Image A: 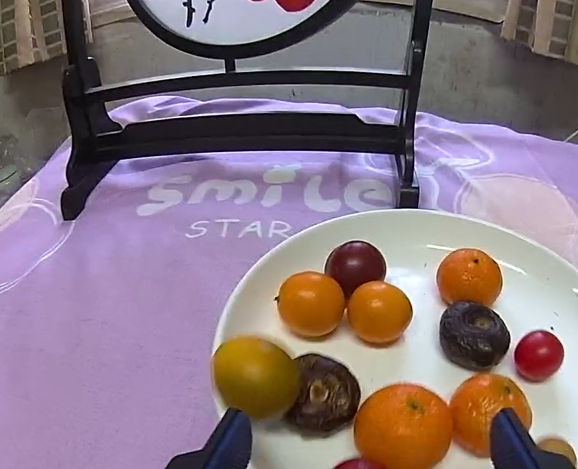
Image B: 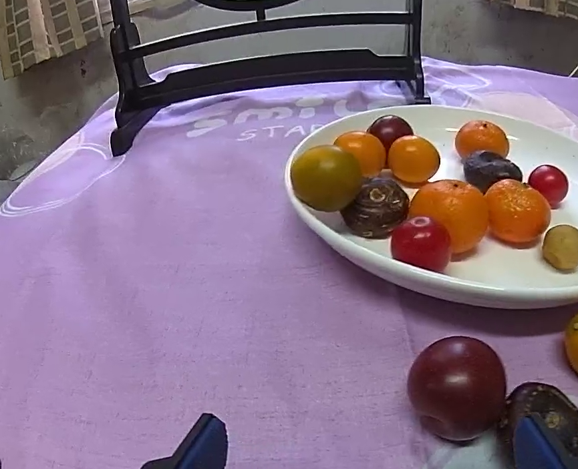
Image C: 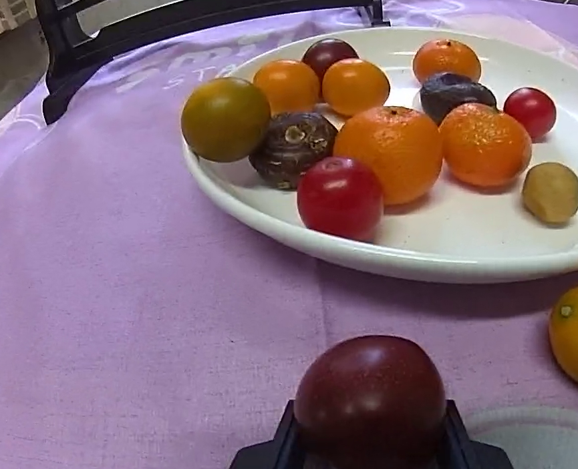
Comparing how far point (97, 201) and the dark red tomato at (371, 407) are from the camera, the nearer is the dark red tomato at (371, 407).
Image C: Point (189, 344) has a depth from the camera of 151 mm.
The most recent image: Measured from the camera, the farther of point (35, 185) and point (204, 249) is point (35, 185).
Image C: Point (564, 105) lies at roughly 224 mm from the camera.
